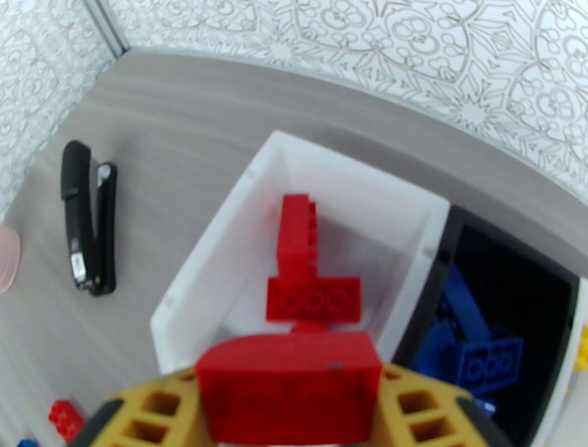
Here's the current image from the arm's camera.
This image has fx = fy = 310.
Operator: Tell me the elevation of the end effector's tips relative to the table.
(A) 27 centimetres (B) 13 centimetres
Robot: (B)
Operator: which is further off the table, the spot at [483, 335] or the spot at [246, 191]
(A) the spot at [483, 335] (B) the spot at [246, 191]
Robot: (B)
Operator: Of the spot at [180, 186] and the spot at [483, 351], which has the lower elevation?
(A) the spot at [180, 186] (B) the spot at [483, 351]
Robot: (A)
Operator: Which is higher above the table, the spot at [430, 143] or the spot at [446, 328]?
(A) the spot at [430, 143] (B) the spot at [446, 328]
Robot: (B)
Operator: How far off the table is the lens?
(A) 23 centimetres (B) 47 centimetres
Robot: (A)
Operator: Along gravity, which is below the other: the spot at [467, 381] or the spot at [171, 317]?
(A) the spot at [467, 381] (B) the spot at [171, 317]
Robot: (A)
